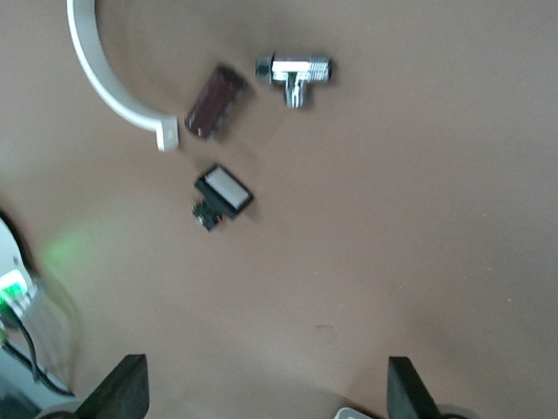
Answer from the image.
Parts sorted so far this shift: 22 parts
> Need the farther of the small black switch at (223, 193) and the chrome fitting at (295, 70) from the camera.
the small black switch
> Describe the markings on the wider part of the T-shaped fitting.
Fine ridges like screw threads
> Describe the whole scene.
A plain brownish surface holds a shiny T-shaped metal fitting, a dark brown block-like piece, a small black part with a pale panel, and a curved white piece. Part of a white device with a green light and dark cables shows at the left edge. Two dark gripper fingers reach in from the bottom.
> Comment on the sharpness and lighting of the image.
The image is slightly soft, with muted lighting that is dimmer toward the corners.
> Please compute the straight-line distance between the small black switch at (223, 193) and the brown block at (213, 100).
8.3 centimeters
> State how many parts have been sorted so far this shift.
So far this shift, 22 parts have been sorted.
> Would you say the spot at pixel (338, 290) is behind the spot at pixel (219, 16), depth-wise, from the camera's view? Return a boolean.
true
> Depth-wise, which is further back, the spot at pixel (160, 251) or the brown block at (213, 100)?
the spot at pixel (160, 251)
